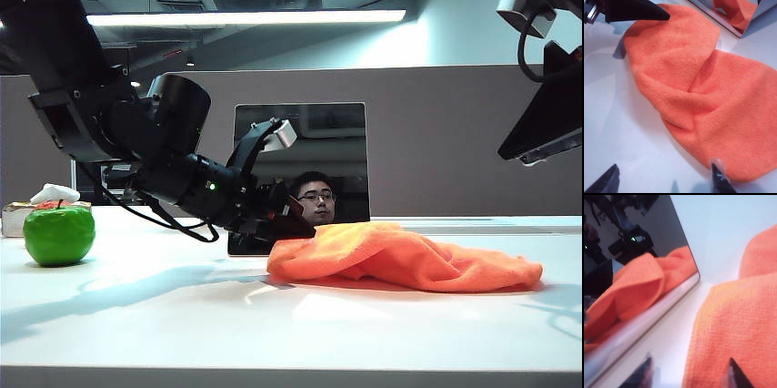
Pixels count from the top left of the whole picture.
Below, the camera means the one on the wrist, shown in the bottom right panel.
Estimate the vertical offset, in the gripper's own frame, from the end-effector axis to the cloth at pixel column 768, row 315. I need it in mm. Up: 13 mm.
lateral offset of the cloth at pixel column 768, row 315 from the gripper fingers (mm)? Right: 46 mm.
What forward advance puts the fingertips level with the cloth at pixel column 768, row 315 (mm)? 26 mm.
